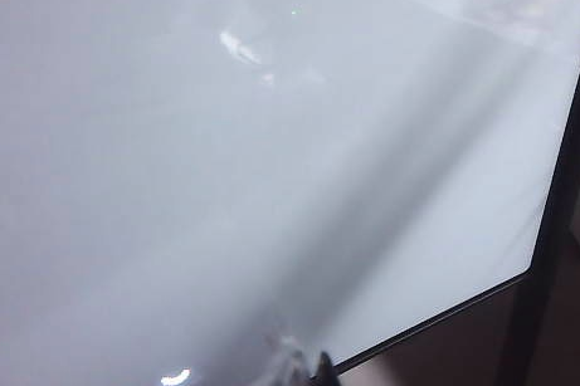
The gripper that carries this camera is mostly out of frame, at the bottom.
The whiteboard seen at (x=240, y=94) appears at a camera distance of 398 mm.
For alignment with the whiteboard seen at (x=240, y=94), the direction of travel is left.
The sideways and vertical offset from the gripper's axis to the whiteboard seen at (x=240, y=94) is 79 mm to the left and 82 mm down.
